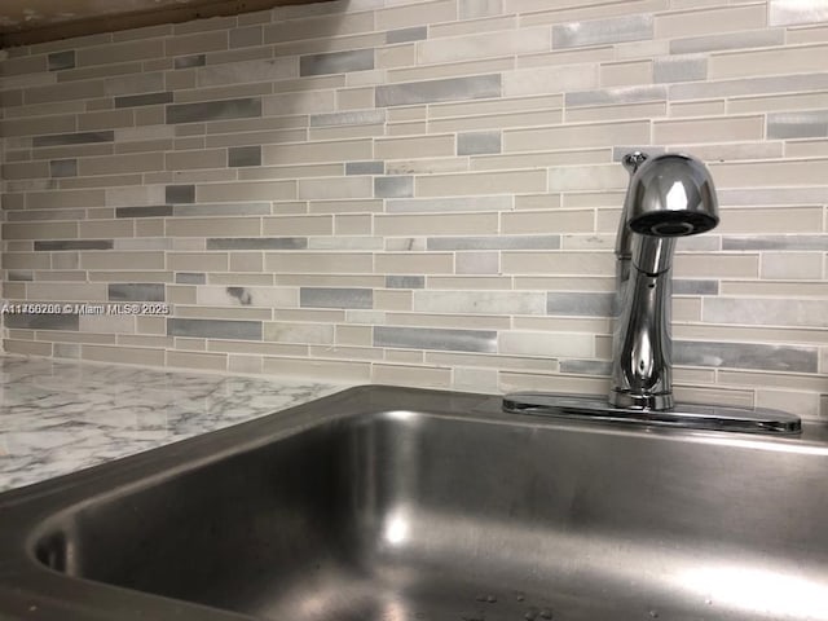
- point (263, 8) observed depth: 116.0cm
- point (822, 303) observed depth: 95.1cm
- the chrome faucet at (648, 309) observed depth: 92.7cm
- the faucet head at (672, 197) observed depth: 81.7cm
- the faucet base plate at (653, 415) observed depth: 92.6cm
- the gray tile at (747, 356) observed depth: 97.2cm
